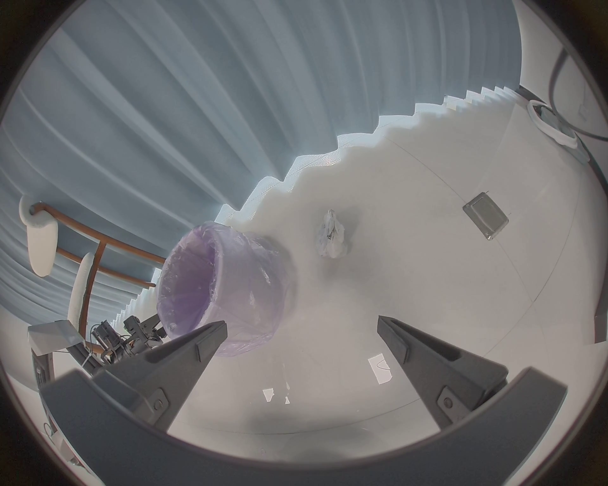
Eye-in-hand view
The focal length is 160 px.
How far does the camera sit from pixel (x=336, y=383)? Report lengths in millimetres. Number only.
301
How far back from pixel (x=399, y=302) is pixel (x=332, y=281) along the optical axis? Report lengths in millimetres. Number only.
82
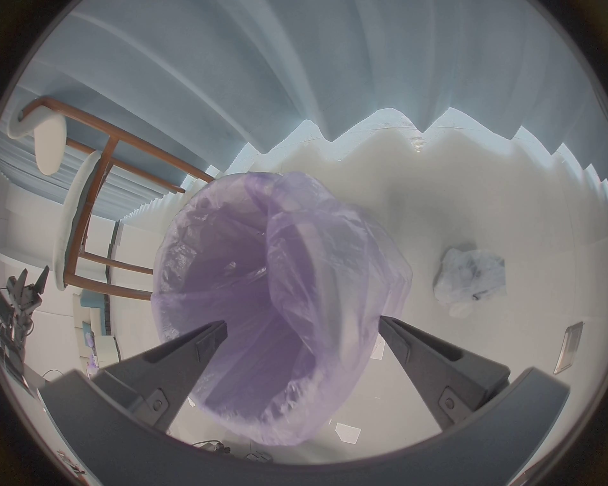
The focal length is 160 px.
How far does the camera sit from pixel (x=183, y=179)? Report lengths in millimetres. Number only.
669
